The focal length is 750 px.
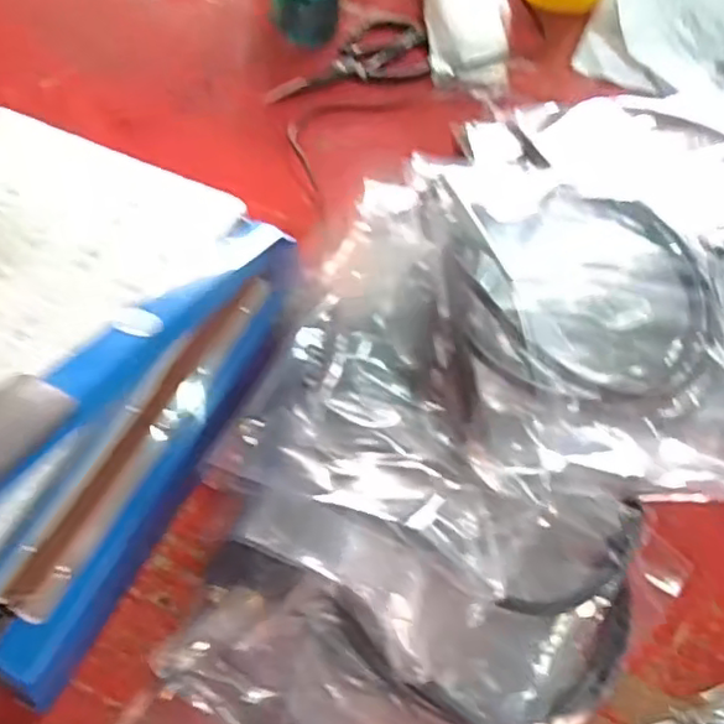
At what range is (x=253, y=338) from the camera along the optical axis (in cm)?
60.5

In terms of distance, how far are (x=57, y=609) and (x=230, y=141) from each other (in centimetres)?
51.5

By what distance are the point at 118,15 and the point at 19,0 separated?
0.12m

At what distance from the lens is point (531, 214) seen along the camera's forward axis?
640mm

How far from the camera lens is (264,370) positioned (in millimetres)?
603

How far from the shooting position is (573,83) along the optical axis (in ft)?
2.92

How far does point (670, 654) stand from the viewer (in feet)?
1.88

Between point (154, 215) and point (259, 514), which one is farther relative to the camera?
point (154, 215)

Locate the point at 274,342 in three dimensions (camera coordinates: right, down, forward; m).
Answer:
(-0.076, -0.017, 0.616)

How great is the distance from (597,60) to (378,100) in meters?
0.28

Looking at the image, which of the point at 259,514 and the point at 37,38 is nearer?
the point at 259,514

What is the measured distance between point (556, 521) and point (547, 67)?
0.56 m

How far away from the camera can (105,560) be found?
1.625ft

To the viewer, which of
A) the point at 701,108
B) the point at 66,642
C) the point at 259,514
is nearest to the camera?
the point at 66,642

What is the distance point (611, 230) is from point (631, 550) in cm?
26.2

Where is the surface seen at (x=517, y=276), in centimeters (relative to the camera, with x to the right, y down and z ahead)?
(12.3, -7.1, 63.2)

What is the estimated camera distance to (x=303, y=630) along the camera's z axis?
1.684ft

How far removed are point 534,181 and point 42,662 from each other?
54.9cm

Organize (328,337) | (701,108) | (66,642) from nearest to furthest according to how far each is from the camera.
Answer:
1. (66,642)
2. (328,337)
3. (701,108)

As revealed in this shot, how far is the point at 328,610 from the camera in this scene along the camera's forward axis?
1.703ft

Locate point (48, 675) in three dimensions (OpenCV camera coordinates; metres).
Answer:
(-0.204, 0.202, 0.468)

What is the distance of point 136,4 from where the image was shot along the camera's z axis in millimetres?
896

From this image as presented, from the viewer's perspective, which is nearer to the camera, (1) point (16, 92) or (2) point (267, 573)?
(2) point (267, 573)
